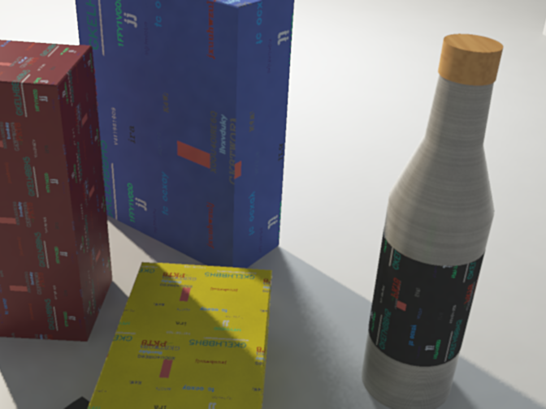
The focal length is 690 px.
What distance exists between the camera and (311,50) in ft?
3.430

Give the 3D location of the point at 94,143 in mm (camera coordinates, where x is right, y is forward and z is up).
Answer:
(-118, 462, 41)

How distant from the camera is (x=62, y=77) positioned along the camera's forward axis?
0.392 metres

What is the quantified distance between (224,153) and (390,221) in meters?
0.155

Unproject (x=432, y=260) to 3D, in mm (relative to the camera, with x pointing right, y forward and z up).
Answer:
(87, 372, -31)

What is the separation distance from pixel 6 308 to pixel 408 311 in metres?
0.263

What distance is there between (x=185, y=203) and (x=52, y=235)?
131mm

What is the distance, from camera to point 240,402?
358 mm

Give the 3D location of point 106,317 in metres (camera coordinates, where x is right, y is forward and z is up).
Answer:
(-0.119, 0.499, -0.081)

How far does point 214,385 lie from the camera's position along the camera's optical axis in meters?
0.368

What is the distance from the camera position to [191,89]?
489 millimetres

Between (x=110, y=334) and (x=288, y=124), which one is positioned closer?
(x=110, y=334)

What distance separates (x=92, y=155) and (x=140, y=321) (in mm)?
120

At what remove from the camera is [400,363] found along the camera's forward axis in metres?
0.414

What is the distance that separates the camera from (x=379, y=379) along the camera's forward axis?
0.431 m

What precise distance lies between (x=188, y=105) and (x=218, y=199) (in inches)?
2.85

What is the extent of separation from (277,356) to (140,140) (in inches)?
7.97

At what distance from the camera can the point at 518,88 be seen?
956 millimetres

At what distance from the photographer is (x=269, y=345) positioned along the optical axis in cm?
48.1
